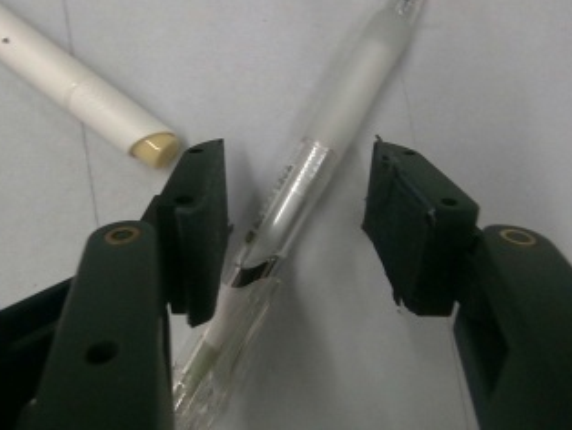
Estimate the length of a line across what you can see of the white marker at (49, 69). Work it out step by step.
Real span ≈ 1.2 cm
Edge pixels: (36, 87), (62, 52)
Span in the image = √((62 − 36)² + (87 − 52)²) = 44 px
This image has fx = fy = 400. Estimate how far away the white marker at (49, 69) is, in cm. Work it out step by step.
Distance = focal length × real span ÷ span in the image = 400 × 1.2 ÷ 44 = 10.9 cm
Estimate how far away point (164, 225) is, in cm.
7.1
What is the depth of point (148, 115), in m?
0.107
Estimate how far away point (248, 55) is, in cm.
11.0
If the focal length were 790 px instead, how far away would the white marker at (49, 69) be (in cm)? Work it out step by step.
Distance = focal length × real span ÷ span in the image = 790 × 1.2 ÷ 44 = 21.5 cm
